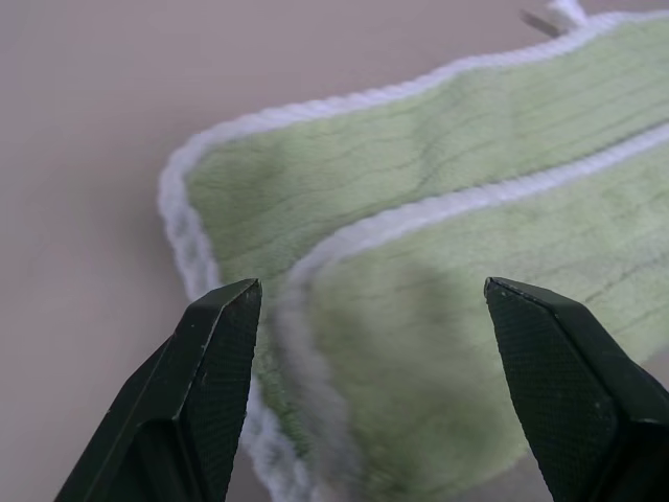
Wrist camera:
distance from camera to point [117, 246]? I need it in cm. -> 11.7cm, roughly.
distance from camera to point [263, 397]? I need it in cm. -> 10.0cm, roughly.
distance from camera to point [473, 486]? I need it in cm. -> 9.6cm, roughly.
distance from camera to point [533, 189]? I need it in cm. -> 14.0cm, roughly.
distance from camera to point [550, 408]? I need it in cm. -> 7.3cm, roughly.
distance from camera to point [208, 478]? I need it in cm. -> 6.5cm, roughly.
